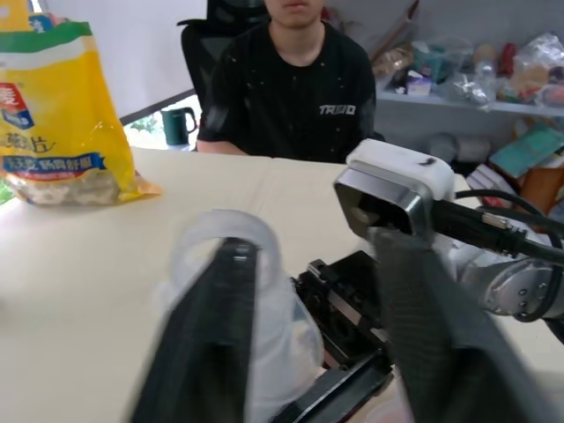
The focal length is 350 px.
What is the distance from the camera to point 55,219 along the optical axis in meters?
0.480

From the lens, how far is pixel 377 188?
144mm

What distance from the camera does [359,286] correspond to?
0.586 feet

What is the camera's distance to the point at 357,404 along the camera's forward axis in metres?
0.127

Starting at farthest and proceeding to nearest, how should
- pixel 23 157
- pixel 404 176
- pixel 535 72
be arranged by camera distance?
pixel 535 72, pixel 23 157, pixel 404 176

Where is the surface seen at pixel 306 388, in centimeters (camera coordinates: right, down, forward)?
(0.9, 6.3, 12.4)

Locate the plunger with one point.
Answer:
[281,317]

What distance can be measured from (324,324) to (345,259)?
0.043 meters

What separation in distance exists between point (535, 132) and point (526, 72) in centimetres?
25.4

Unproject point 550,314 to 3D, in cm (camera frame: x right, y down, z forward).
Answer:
(18.1, 6.8, 23.0)

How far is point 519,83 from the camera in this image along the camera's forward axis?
1.304 m

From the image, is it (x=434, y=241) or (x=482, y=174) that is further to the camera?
(x=482, y=174)

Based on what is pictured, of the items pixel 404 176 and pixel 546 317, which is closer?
pixel 404 176

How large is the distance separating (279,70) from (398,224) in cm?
80.5

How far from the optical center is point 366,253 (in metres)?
0.216

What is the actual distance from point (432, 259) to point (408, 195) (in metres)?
0.043

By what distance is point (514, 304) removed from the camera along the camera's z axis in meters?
0.227

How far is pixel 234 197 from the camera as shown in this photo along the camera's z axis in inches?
21.94
